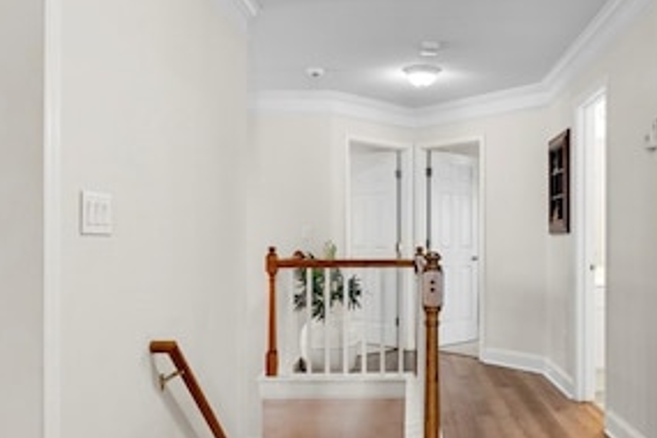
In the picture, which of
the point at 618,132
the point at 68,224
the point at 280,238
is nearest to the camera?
the point at 68,224

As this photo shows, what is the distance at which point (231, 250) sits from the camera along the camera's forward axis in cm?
370

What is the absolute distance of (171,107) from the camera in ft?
9.43

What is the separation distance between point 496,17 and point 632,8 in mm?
828

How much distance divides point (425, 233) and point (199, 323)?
12.7 feet

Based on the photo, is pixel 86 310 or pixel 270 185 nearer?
pixel 86 310

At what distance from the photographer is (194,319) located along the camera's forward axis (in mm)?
3120

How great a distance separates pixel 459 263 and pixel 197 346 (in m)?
4.31

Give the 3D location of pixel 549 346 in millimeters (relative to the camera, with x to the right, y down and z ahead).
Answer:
(1784, 1033, 5304)

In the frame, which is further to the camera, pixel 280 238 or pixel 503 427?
pixel 280 238

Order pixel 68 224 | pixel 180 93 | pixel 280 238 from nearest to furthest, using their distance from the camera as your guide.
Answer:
1. pixel 68 224
2. pixel 180 93
3. pixel 280 238

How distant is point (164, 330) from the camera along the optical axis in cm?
278

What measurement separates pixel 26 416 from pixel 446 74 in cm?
498

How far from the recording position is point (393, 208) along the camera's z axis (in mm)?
6847

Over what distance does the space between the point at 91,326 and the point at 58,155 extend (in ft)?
1.69

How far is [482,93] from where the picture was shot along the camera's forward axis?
6.00 m

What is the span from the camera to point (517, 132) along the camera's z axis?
5797mm

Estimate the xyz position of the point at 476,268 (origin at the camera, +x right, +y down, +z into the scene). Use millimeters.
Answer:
(1574, 525, 7121)

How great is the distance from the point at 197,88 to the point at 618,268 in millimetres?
2427

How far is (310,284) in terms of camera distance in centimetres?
508

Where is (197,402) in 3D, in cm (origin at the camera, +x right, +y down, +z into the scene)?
(-49, 73, 287)

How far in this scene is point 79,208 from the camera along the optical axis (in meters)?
2.15

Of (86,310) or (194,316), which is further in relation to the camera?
(194,316)
